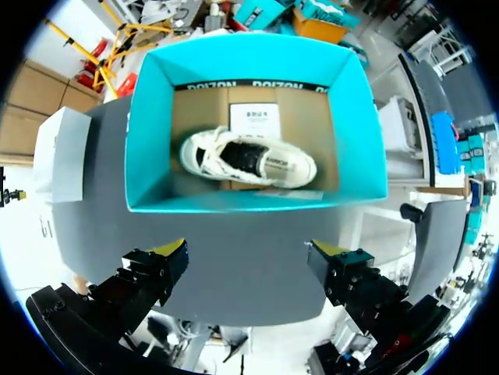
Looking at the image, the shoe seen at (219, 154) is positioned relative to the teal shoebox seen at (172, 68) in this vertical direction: down.
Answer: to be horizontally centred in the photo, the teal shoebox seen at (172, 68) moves right.
